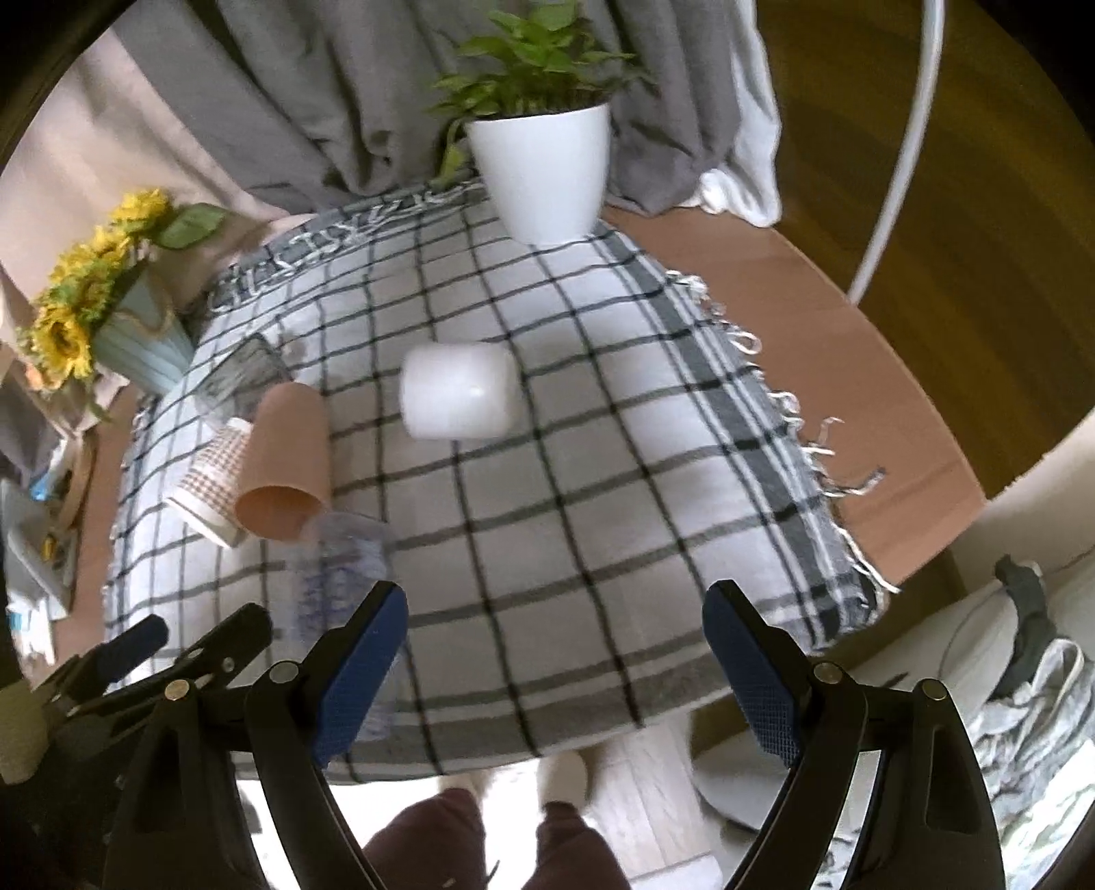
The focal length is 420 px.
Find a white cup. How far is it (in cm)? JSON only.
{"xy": [458, 391], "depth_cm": 24.9}
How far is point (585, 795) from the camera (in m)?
0.748
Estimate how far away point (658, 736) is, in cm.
81.1
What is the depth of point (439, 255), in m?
0.419
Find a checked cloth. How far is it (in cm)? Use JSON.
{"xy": [556, 557], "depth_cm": 25.0}
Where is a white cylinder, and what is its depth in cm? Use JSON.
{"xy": [545, 165], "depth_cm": 31.2}
